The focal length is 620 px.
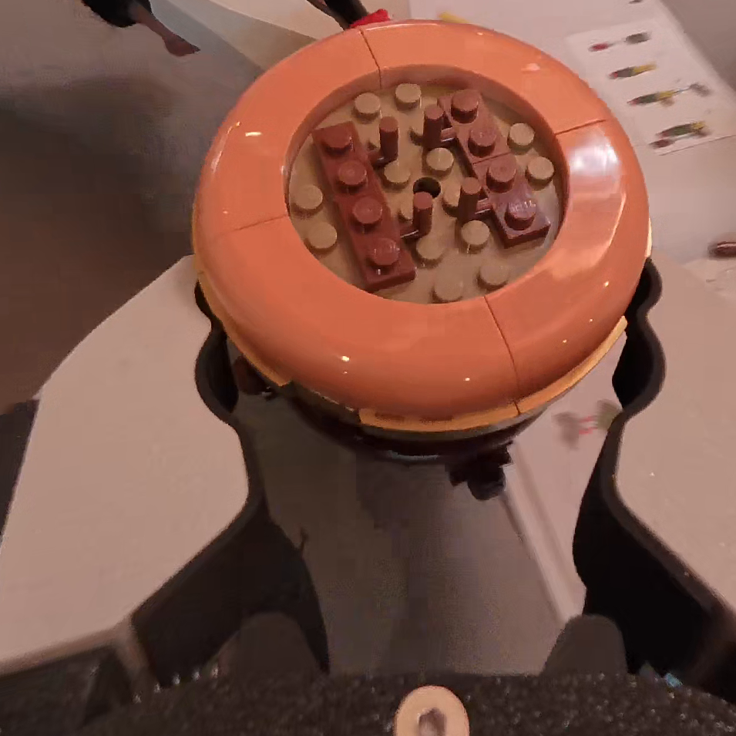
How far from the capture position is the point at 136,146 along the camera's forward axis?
0.795 ft

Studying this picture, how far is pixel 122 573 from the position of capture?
7.1cm

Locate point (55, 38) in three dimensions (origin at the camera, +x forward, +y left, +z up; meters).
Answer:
(0.262, 0.129, 0.141)

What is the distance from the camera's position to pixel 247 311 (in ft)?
0.321

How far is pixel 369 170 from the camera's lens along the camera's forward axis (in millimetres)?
103

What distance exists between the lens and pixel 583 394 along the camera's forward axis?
0.207 meters

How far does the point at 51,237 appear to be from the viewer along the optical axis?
228 millimetres

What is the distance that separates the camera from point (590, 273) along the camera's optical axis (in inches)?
3.71

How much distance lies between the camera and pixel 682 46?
0.880 ft

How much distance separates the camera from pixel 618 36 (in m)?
0.270
